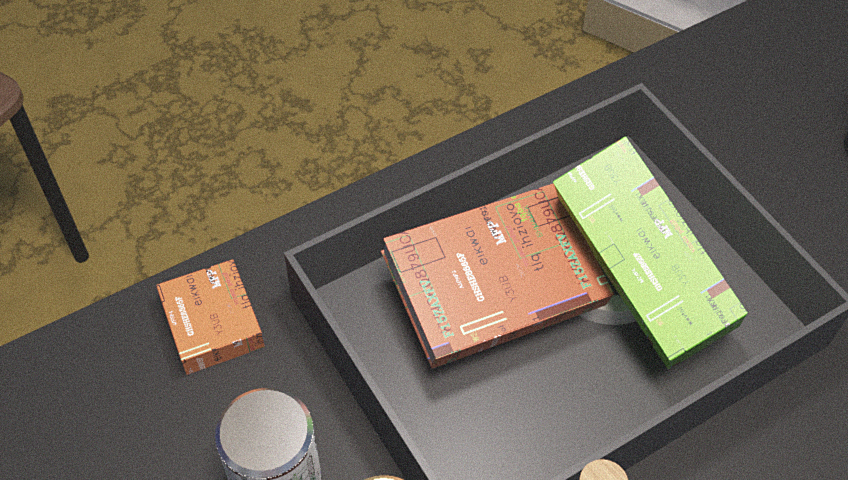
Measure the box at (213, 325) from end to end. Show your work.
Actual size: about 8.8 cm
Endpoints: (196, 272), (225, 360)
Size in pixels = sqrt((225 - 196)^2 + (360 - 272)^2) = 93 px
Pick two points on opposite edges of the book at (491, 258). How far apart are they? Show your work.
Actual size: about 12.3 cm
Endpoints: (474, 209), (520, 336)
Size in pixels = sqrt((520 - 474)^2 + (336 - 209)^2) = 135 px
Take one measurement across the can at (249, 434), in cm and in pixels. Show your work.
Actual size: about 7.4 cm
Endpoints: (215, 434), (314, 434)
Size in pixels = 314 - 215 = 99 px
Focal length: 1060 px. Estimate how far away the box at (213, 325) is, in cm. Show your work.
Depth = focal length * actual size / size in pixels = 1060 * 8.8 / 93 = 100.3 cm
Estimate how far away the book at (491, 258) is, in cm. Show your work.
Depth = focal length * actual size / size in pixels = 1060 * 12.3 / 135 = 96.6 cm
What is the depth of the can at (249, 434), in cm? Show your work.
Depth = focal length * actual size / size in pixels = 1060 * 7.4 / 99 = 79.2 cm
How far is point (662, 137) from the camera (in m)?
1.05
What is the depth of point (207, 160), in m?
2.16
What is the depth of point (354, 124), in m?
2.23
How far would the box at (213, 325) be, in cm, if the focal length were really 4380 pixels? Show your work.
Depth = focal length * actual size / size in pixels = 4380 * 8.8 / 93 = 414.5 cm
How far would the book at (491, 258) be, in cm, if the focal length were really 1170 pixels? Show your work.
Depth = focal length * actual size / size in pixels = 1170 * 12.3 / 135 = 106.6 cm
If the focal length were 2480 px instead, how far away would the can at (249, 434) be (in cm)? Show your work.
Depth = focal length * actual size / size in pixels = 2480 * 7.4 / 99 = 185.4 cm
